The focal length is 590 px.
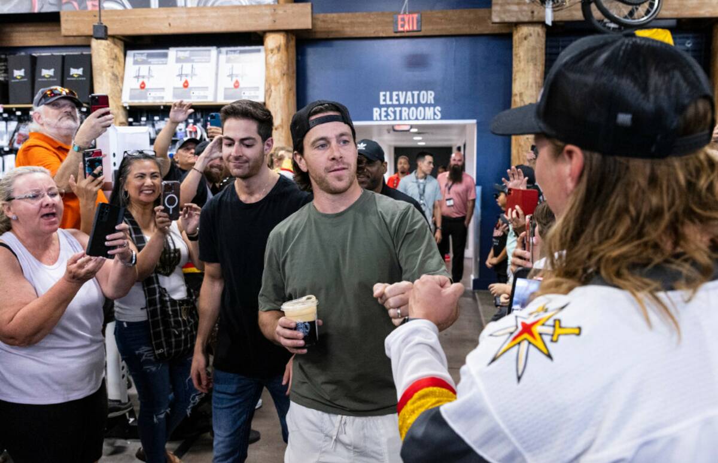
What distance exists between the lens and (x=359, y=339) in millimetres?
1858

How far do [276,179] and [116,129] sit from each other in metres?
2.18

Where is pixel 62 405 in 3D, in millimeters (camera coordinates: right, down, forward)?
(-1147, 673, 2277)

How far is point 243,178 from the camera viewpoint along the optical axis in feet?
8.42

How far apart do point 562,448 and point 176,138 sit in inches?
263

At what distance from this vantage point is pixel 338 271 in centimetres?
190

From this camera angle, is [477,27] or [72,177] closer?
[72,177]

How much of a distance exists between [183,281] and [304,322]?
5.15ft

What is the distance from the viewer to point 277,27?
21.7 ft

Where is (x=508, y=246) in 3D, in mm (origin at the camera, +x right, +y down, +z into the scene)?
(1113, 113, 4371)

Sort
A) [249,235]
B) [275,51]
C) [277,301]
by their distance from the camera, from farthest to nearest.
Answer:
[275,51], [249,235], [277,301]

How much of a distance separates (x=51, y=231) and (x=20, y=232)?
0.36 ft

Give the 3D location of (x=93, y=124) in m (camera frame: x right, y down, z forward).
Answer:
(-1.27, -0.51, 2.83)

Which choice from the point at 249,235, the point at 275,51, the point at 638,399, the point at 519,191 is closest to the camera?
the point at 638,399

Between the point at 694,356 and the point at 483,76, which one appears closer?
the point at 694,356

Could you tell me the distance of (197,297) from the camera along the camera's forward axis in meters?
3.86

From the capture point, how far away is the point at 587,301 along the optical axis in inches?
31.7

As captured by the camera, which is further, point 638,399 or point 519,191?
point 519,191

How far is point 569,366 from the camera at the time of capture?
0.76m

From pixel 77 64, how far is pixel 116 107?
0.70 m

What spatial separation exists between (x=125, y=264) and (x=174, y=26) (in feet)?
16.4

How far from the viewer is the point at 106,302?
3.12m

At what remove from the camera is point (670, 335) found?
76cm
